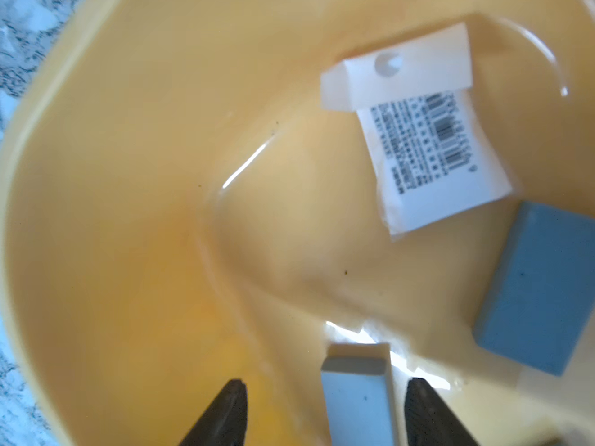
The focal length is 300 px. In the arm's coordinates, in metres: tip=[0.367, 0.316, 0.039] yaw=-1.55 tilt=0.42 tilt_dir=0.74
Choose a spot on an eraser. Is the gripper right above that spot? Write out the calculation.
Eraser: pixel (362, 418)
Where the gripper would land: (333, 365)
Offset right in the image ≈ 0.011 m
Offset up in the image ≈ -0.017 m
Image right, in the arm's axes = (cos(yaw), sin(yaw)) = (cos(-1.55), sin(-1.55)) = (0.021, -1.000)
Image up, in the arm's axes = (-sin(yaw), cos(yaw)) = (1.000, 0.021)
Move = offset right × image right + offset up × image up = 0.011 × (0.021, -1.000) + (-0.017) × (1.000, 0.021) = (-0.017, -0.011) m
New position = tip + move = (0.367, 0.316) + (-0.017, -0.011) = (0.350, 0.305) m
Distance to move = √((-0.017)² + (-0.011)²) = 0.02025 m
Lined up (within 0.02 m)? 0.02025 ≥ 0.02, so no
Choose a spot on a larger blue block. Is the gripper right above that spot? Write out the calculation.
Larger blue block: pixel (548, 286)
Where the gripper would land: (333, 365)
Offset right in the image ≈ 0.063 m
Offset up in the image ≈ 0.037 m
Image right, in the arm's axes = (cos(yaw), sin(yaw)) = (cos(-1.55), sin(-1.55)) = (0.021, -1.000)
Image up, in the arm's axes = (-sin(yaw), cos(yaw)) = (1.000, 0.021)
Move = offset right × image right + offset up × image up = 0.063 × (0.021, -1.000) + 0.037 × (1.000, 0.021) = (0.038, -0.062) m
New position = tip + move = (0.367, 0.316) + (0.038, -0.062) = (0.405, 0.254) m
Distance to move = √(0.038² + (-0.062)²) = 0.073 m
Lined up (within 0.02 m)? 0.073 ≥ 0.02, so no
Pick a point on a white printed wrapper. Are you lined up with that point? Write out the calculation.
White printed wrapper: pixel (431, 155)
Where the gripper would land: (333, 365)
Offset right in the image ≈ 0.029 m
Offset up in the image ≈ 0.070 m
Image right, in the arm's axes = (cos(yaw), sin(yaw)) = (cos(-1.55), sin(-1.55)) = (0.021, -1.000)
Image up, in the arm's axes = (-sin(yaw), cos(yaw)) = (1.000, 0.021)
Move = offset right × image right + offset up × image up = 0.029 × (0.021, -1.000) + 0.070 × (1.000, 0.021) = (0.071, -0.028) m
New position = tip + move = (0.367, 0.316) + (0.071, -0.028) = (0.438, 0.288) m
Distance to move = √(0.071² + (-0.028)²) = 0.076 m
Lined up (within 0.02 m)? 0.076 ≥ 0.02, so no
